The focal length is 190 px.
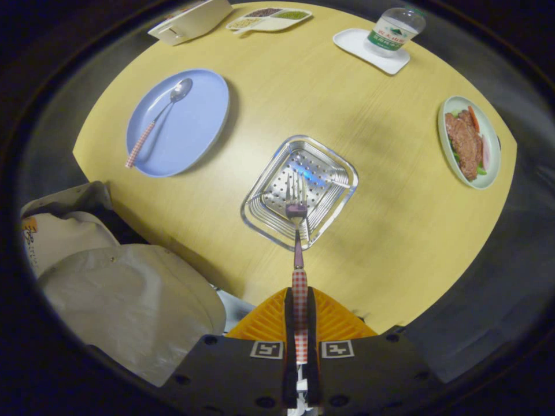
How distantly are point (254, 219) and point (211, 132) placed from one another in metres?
0.165

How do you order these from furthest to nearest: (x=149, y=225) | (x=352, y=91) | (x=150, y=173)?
(x=149, y=225), (x=150, y=173), (x=352, y=91)

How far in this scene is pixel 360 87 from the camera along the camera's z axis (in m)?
0.210

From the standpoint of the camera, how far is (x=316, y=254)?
0.943 ft

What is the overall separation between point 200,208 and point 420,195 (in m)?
0.354

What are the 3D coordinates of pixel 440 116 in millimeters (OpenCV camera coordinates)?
(243, -172, 176)

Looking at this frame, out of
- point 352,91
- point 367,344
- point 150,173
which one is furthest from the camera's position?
point 150,173

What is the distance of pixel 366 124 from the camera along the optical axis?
0.225m

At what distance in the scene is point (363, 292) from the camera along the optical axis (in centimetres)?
29.2

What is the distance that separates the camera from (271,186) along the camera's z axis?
0.846ft

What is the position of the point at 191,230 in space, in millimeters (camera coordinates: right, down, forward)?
(-154, 44, 309)

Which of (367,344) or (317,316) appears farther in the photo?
(317,316)

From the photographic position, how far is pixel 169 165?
0.273m

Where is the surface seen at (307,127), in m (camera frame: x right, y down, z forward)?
(0.039, -0.131, 0.242)

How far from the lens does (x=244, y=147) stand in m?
0.264

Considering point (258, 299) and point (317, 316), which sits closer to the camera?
point (317, 316)

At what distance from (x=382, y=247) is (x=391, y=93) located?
0.289 meters

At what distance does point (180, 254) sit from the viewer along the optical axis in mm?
326

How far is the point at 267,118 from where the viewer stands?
248mm

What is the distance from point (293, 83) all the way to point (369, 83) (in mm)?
117

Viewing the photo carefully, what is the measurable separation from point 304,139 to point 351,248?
0.662 ft

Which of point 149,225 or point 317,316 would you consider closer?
point 317,316

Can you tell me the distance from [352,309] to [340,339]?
31.0 centimetres
